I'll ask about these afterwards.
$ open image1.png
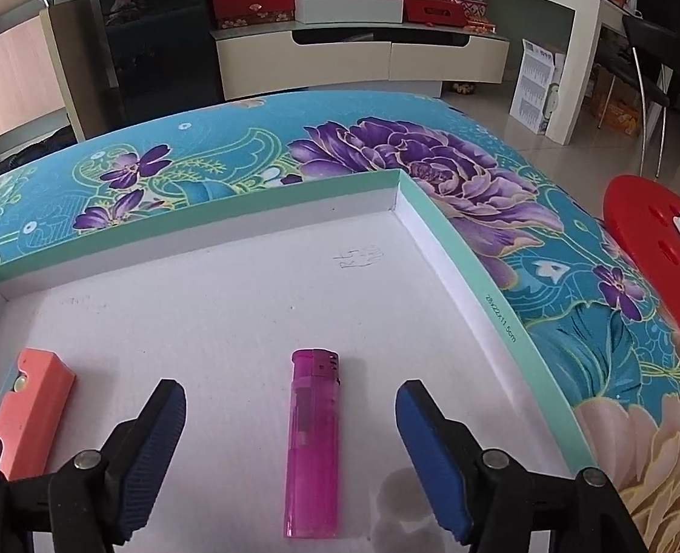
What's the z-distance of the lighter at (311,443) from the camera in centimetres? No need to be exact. around 13 centimetres
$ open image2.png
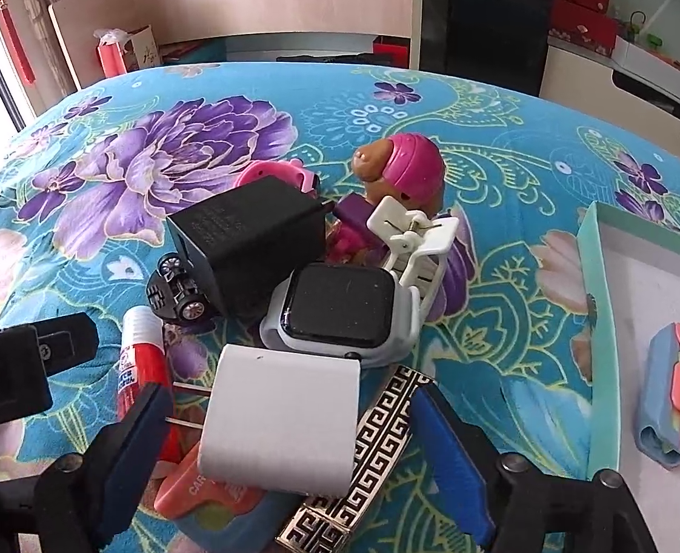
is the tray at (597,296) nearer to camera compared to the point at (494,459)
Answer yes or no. no
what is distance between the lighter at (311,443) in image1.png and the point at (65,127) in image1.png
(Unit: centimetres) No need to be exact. around 148 centimetres
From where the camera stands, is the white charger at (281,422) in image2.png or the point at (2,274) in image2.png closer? the white charger at (281,422) in image2.png
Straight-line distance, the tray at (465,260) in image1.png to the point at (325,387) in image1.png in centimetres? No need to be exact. around 9 centimetres
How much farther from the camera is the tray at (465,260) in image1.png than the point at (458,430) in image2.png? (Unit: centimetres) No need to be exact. 9 centimetres
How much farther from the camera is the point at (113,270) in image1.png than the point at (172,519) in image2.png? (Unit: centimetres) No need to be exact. 11 centimetres
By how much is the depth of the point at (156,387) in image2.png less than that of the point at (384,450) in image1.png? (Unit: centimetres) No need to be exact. 4 centimetres
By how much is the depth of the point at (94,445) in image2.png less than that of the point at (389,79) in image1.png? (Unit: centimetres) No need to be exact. 126 centimetres
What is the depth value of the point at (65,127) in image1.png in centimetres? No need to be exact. around 102 centimetres
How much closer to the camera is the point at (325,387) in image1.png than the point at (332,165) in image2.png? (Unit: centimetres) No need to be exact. 9 centimetres
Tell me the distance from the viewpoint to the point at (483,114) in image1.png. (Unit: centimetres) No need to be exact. around 146 centimetres
